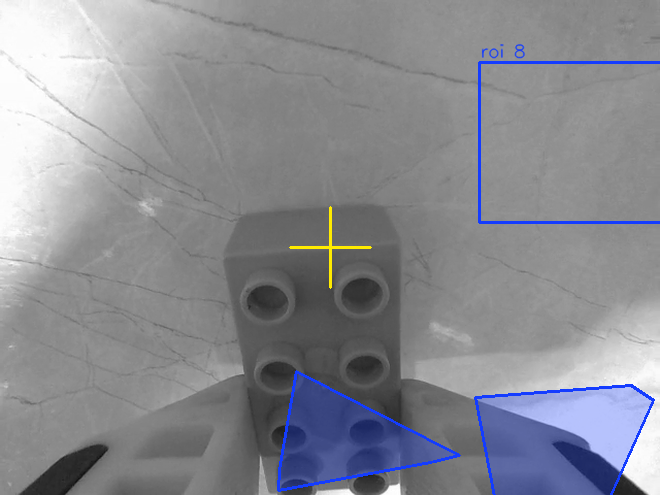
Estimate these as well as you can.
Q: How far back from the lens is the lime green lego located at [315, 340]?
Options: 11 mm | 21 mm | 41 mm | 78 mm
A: 78 mm
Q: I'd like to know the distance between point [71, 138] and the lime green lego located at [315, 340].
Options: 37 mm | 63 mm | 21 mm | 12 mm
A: 63 mm
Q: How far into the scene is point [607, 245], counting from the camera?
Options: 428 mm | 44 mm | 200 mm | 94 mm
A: 94 mm
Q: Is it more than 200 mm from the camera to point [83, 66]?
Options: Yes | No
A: No
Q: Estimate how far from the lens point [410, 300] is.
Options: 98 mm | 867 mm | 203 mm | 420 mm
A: 98 mm
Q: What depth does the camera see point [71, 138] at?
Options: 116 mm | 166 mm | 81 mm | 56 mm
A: 81 mm
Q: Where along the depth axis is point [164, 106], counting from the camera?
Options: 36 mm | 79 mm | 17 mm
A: 79 mm
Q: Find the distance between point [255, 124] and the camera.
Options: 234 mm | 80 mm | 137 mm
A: 80 mm
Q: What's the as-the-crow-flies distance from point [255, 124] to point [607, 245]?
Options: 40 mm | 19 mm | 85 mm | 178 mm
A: 85 mm
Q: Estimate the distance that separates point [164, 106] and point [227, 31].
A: 19 mm
